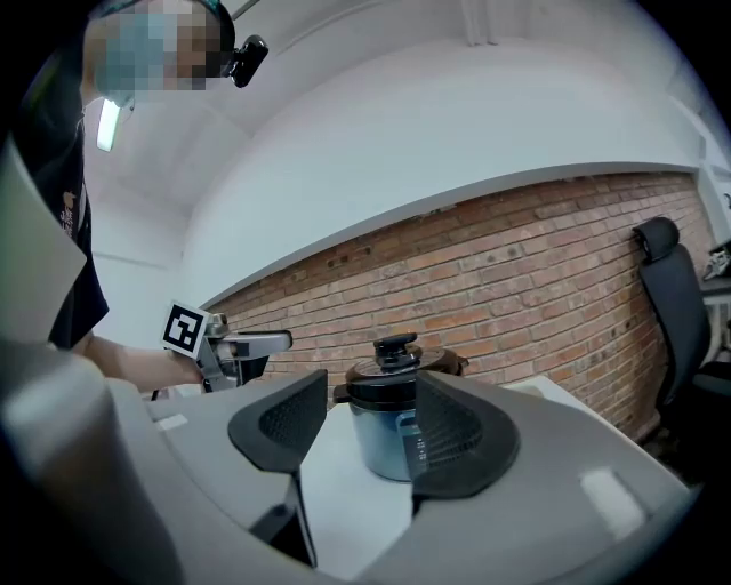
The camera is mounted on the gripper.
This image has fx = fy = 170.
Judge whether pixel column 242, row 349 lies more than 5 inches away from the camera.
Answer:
yes
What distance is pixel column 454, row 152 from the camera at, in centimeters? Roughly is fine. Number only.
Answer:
48
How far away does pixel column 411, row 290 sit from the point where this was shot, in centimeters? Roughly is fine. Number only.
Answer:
64
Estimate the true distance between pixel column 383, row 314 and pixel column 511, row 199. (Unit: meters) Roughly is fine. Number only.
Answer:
0.68
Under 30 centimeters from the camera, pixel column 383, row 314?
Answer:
no
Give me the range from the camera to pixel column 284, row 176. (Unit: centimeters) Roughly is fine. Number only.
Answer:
81
